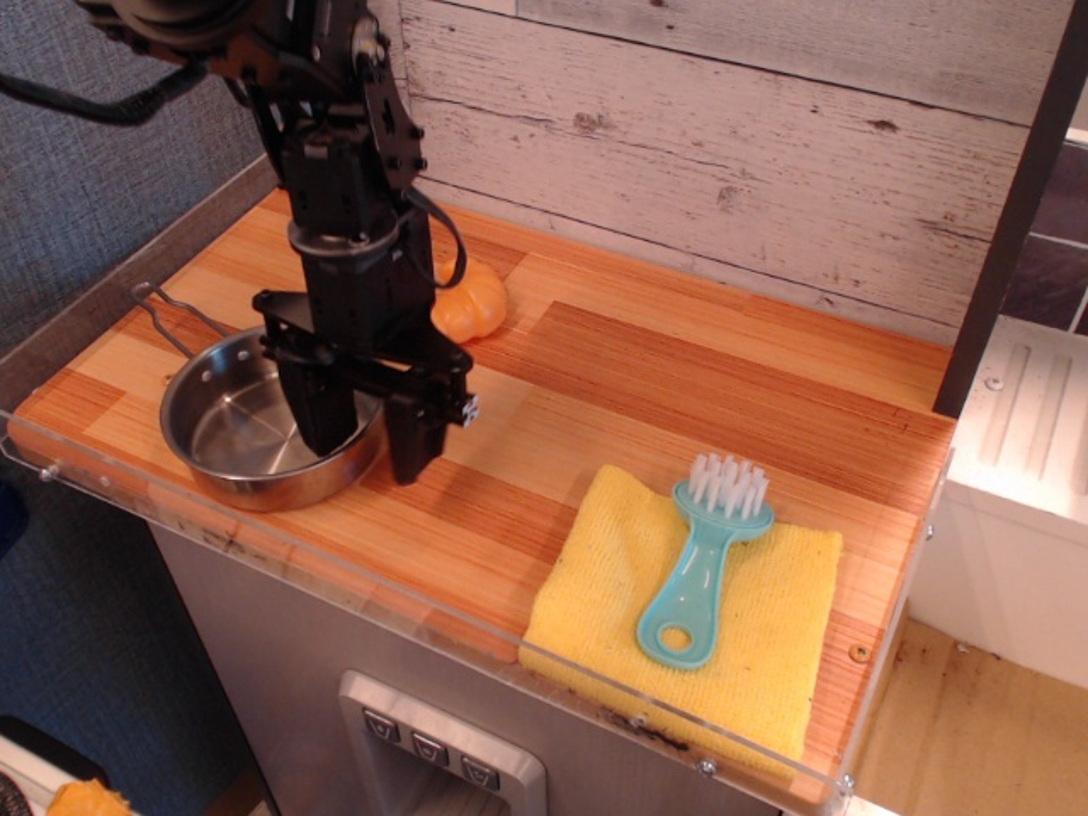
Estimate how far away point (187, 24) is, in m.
0.252
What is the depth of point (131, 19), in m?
0.259
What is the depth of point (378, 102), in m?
0.337
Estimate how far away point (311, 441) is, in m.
0.439
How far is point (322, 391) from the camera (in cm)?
43.4
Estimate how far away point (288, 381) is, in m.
0.422
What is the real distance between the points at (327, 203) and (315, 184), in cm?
0.7
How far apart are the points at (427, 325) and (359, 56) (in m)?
0.112
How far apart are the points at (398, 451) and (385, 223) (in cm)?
9.1
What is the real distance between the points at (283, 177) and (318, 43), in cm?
7.9
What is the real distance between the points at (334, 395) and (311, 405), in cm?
1.4
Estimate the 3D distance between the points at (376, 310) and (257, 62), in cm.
11.3
